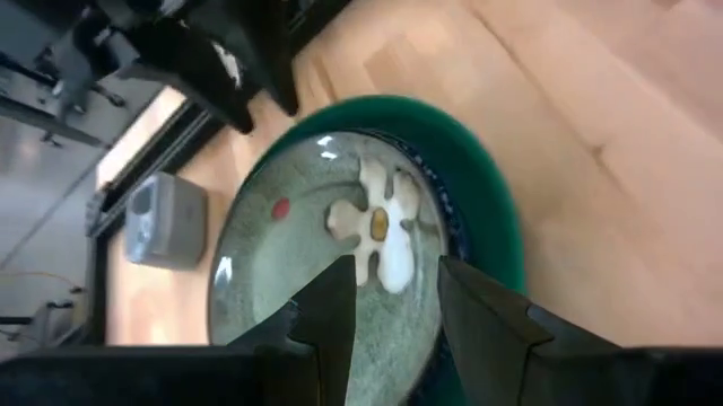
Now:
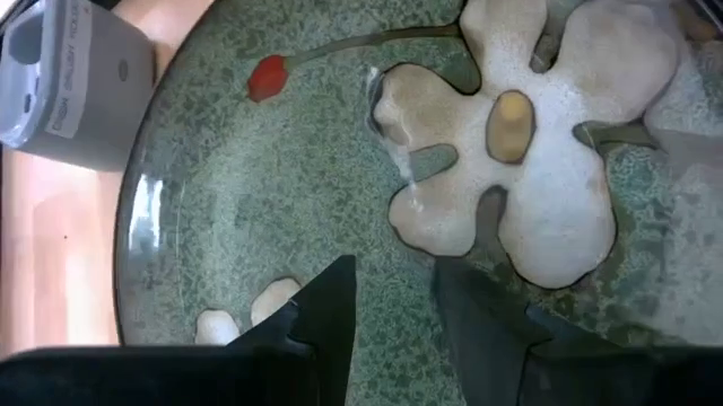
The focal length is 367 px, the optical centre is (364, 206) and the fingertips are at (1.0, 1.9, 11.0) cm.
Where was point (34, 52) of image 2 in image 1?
[145, 207]
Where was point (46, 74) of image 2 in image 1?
[153, 219]
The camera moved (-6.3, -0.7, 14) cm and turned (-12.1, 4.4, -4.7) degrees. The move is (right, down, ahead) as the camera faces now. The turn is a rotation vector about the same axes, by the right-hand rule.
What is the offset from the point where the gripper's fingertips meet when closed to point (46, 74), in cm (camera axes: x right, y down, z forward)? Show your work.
In image 1: (153, 219)
Lens distortion: small
With the camera's turn undone = (153, 219) rotated by (12.1, -4.4, 4.7) degrees = (112, 120)
Shift in x = 112 − 46 = 66 px
Pixels from centre = 112 − 364 = -252 px
Depth = (focal length × move right − pixels from centre × move ahead) ÷ shift = (367 × (-6.3) − (-252) × 14) ÷ 66 = (-2312.1 − (-3528)) ÷ 66 = 1215.9 ÷ 66 = 18.4 cm
Right of the camera ≈ -16.1 cm
Down from the camera ≈ -6.7 cm
From the fingertips = (right, down, depth) − fingertips = (-16.1, -6.7, 18.4) − (1.0, 1.9, 11.0) = (-17.1, -8.6, 7.4) cm
If I closed now, would that point be between the fingertips? no
